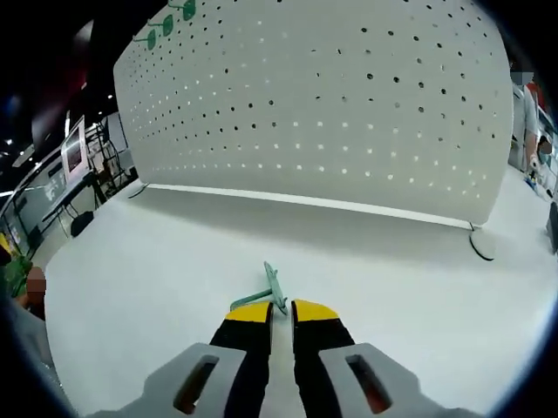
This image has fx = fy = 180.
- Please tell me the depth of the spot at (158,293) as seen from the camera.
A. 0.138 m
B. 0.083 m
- A
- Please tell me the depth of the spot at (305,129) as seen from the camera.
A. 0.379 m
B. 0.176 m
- B
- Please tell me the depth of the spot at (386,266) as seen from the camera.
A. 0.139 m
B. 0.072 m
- A
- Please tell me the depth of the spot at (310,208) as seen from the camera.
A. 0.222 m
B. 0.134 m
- A
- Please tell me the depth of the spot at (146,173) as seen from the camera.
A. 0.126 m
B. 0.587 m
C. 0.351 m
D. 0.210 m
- C
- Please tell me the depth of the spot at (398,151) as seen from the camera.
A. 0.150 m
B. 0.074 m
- A
